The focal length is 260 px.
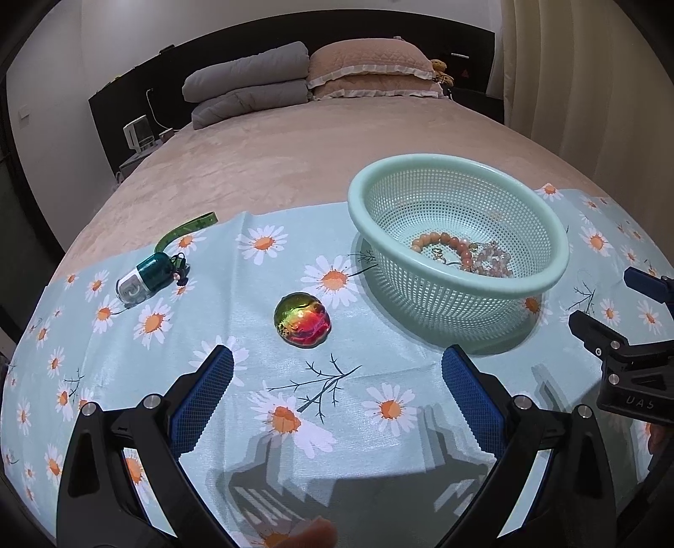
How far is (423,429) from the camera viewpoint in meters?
0.147

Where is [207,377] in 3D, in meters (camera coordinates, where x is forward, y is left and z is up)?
(0.083, 0.048, -0.038)

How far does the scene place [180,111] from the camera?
118.6cm

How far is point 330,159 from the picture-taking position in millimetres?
437

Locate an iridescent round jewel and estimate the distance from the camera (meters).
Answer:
[302,321], 0.197 meters

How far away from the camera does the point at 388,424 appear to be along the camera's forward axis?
153 mm

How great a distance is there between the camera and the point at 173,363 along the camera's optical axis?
0.190 metres

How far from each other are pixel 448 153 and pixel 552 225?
34.2cm

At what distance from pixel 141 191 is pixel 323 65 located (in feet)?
3.330

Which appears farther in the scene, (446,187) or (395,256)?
(446,187)

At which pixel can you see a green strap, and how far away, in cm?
[184,229], 31.6 cm

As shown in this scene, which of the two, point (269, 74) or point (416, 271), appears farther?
point (269, 74)

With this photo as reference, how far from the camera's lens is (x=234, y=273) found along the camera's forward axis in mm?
251

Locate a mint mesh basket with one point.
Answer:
(548,236)

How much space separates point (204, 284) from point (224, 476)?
7.60 inches

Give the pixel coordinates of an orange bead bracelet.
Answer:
(437,239)

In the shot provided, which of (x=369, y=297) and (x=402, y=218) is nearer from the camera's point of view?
(x=369, y=297)

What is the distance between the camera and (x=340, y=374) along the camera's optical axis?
0.599 feet

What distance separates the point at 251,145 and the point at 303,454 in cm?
64.9

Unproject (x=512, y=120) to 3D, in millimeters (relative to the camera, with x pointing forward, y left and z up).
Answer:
(1088, -1065, 930)

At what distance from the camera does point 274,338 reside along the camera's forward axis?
8.17 inches
